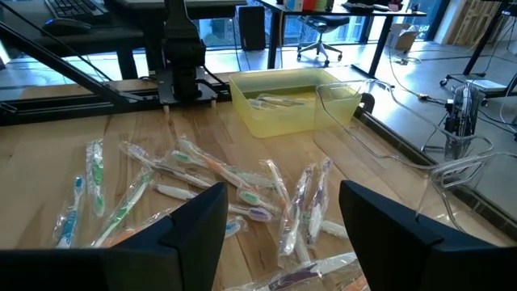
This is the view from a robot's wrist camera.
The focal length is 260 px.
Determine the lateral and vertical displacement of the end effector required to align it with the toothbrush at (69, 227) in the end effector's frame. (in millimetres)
left by 250 mm, down by 150 mm
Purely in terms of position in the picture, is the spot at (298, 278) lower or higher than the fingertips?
lower
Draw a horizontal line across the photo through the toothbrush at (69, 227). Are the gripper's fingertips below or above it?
above
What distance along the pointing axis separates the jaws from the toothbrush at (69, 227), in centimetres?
16.5 cm
